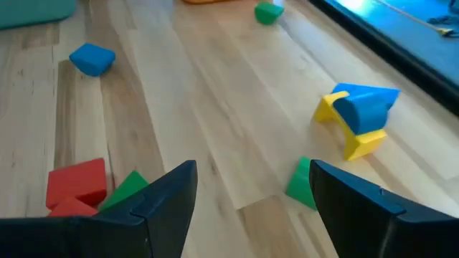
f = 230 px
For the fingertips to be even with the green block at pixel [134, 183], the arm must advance 0.050 m.
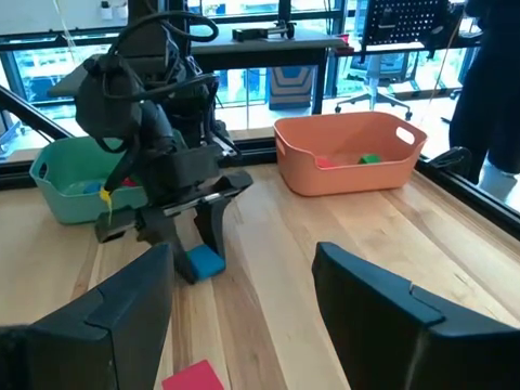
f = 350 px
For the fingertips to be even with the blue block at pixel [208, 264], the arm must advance 0.227 m.
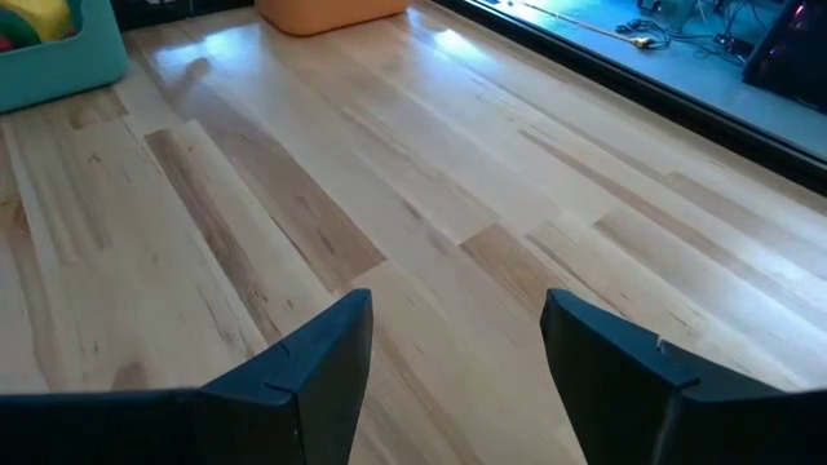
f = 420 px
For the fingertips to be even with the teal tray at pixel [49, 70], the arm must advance 0.284 m.
